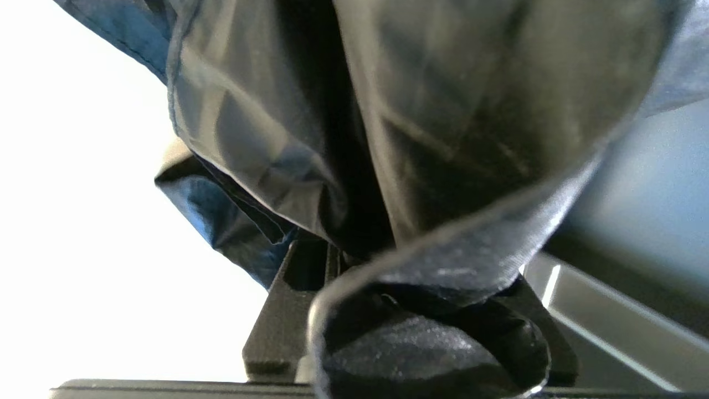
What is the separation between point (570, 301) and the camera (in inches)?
24.73

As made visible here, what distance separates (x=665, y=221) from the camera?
33.6 centimetres

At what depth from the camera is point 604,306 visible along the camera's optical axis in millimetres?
570

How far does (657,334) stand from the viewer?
517 mm

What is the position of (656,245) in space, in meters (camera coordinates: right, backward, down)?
(0.301, -0.354, 0.044)

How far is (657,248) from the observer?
0.355m

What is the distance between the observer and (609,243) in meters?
0.391

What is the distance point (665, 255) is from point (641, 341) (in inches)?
11.12

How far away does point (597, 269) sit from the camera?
0.414 meters

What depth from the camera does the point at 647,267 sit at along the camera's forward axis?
1.220ft

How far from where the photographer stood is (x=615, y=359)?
589 millimetres

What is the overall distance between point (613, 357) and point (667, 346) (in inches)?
3.83

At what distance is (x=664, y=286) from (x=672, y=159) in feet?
0.476

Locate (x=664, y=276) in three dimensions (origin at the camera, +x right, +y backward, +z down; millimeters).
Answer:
(317, -363, 78)

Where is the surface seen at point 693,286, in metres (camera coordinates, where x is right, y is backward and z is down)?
(0.331, -0.347, 0.084)
